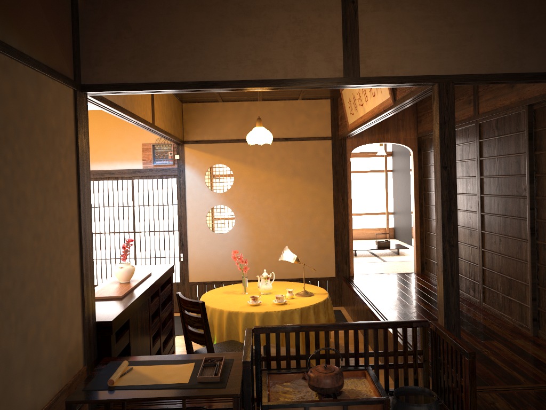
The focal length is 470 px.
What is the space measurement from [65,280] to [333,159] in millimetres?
4795

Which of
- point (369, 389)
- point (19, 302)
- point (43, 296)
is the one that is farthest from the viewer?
point (369, 389)

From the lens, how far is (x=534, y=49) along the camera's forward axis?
9.92 ft

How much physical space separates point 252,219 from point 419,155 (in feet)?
8.60

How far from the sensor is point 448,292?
3026mm

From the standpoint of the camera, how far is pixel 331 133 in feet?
22.6

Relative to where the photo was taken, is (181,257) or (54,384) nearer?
(54,384)

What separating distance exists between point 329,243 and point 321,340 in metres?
2.54

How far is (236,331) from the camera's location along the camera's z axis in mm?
4278

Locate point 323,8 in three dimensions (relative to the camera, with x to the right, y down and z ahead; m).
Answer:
(0.32, -1.15, 2.99)

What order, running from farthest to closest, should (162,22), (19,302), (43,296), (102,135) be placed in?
(102,135) → (162,22) → (43,296) → (19,302)

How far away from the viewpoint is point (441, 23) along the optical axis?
3005 millimetres

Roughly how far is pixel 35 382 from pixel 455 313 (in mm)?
2438

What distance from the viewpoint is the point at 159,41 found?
9.73 feet

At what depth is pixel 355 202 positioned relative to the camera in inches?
605

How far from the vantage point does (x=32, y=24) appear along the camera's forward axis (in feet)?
7.79

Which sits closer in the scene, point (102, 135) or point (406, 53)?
point (406, 53)

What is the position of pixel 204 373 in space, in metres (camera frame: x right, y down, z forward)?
(-0.38, 1.02, 2.64)

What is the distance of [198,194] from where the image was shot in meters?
6.86

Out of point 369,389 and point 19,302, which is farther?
point 369,389

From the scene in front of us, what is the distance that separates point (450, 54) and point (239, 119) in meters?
4.18

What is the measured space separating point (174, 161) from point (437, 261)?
458 centimetres

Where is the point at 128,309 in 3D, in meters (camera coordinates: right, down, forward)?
(-1.06, 0.87, 3.47)
